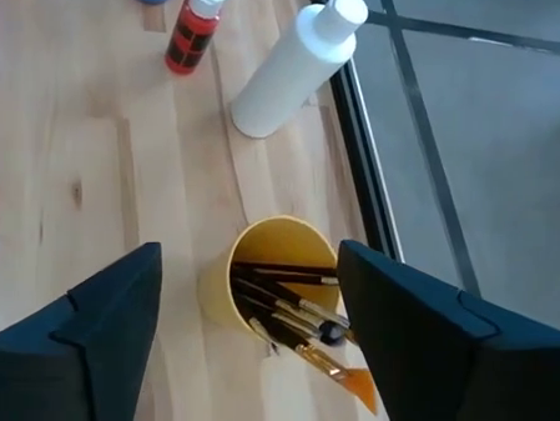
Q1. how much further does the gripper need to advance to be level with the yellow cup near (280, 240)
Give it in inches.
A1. 6.4 in

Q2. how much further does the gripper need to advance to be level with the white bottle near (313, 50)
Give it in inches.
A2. 8.0 in

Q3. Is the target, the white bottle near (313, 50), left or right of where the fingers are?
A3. Right

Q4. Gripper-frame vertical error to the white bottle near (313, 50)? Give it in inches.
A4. 1.9 in up

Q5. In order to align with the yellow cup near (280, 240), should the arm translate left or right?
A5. Right

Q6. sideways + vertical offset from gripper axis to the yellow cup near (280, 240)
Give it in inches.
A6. 1.2 in right, then 3.1 in down

